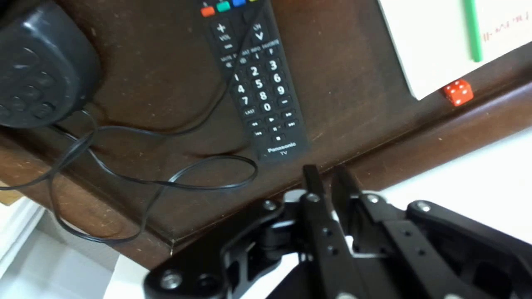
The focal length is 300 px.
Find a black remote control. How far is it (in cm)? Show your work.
Location: (263, 90)
Edge pixels: (231, 82), (287, 63)
Size in pixels = √((287 − 231)² + (82 − 63)²) = 59 px
True size ≈ 4.4 cm
Distance from the camera = focal length × true size / size in pixels = 300 × 4.4 / 59 = 22.4 cm
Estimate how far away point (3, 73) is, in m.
0.200
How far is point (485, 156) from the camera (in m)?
0.310
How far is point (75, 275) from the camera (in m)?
1.417
